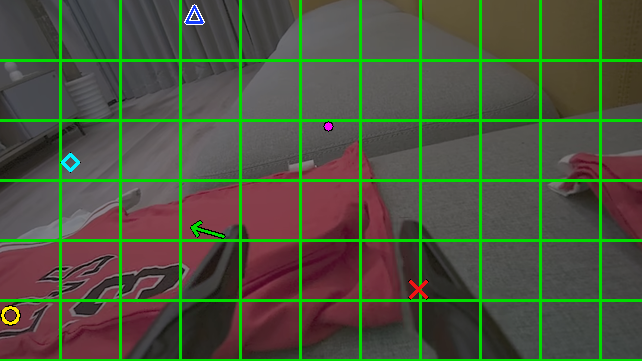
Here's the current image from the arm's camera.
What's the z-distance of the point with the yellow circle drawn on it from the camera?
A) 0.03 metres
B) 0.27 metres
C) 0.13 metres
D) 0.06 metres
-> B
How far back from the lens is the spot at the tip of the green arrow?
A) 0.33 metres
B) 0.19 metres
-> A
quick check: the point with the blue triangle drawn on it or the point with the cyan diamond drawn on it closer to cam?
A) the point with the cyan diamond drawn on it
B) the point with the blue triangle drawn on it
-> A
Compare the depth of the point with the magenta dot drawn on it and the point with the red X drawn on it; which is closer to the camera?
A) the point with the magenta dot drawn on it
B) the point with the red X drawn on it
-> B
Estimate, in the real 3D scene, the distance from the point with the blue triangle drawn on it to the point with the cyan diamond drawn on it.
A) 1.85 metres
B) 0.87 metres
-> A
